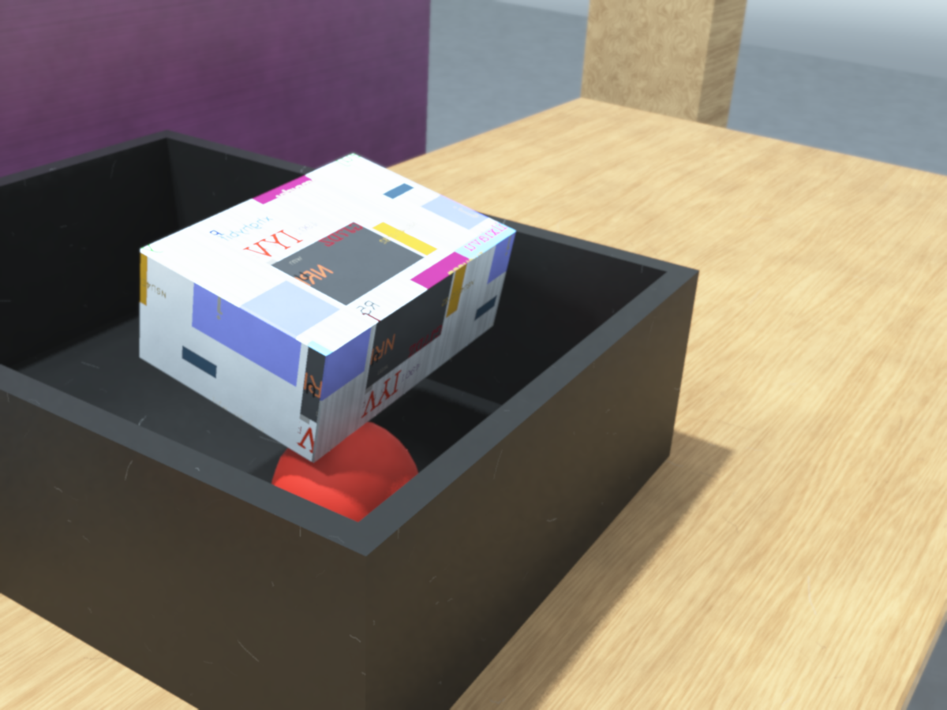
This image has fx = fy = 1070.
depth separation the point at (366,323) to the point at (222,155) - 10 inches
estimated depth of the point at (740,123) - 144 inches
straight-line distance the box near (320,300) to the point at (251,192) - 11 inches
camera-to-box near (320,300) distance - 19 inches
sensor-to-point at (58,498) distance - 17 inches
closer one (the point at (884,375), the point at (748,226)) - The point at (884,375)
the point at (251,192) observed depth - 28 inches
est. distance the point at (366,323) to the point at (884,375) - 17 inches
